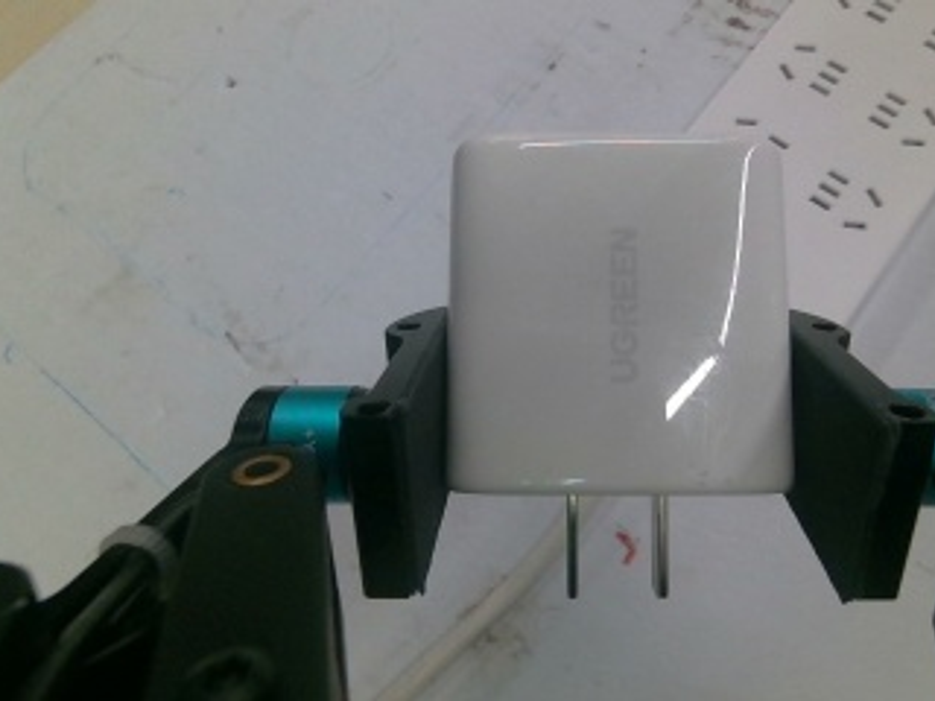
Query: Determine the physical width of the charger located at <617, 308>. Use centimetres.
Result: 4.9 cm
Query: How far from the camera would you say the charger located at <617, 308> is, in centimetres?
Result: 9.2 cm
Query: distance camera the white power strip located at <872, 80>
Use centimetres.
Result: 23.9 cm
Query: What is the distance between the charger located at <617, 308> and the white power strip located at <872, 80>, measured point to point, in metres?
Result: 0.208 m
